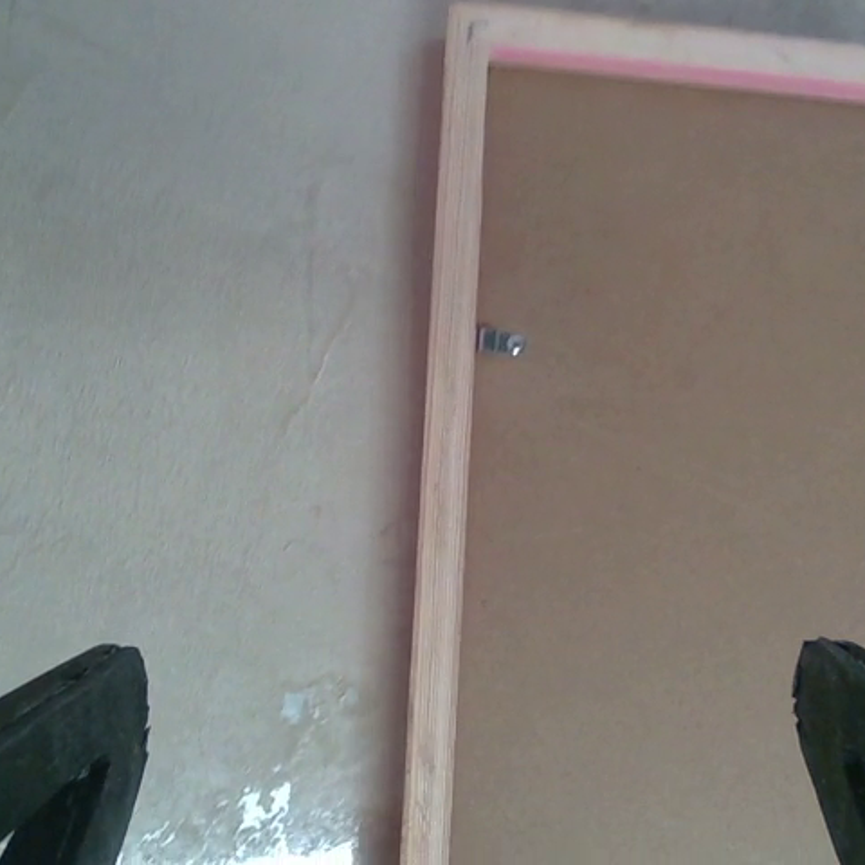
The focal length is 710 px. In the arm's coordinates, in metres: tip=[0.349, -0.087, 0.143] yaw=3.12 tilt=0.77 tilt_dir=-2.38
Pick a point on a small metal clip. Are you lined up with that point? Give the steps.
Small metal clip: pixel (492, 341)
Where the gripper would land, going straight down: (218, 577)
Error right in the picture ≈ 0.094 m
Error up in the picture ≈ 0.077 m
Picture right, in the arm's axes = (cos(yaw), sin(yaw)) = (cos(3.12), sin(3.12)) = (-1.000, 0.022)
Picture up, in the arm's axes = (-sin(yaw), cos(yaw)) = (-0.022, -1.000)
Move = error right × picture right + error up × picture up = 0.094 × (-1.000, 0.022) + 0.077 × (-0.022, -1.000) = (-0.096, -0.075) m
Target = tip + move = (0.349, -0.087) + (-0.096, -0.075) = (0.253, -0.162) m
Length of the move = √((-0.096)² + (-0.075)²) = 0.122 m
Lined up (within 0.02 m)? 0.122 ≥ 0.02, so no
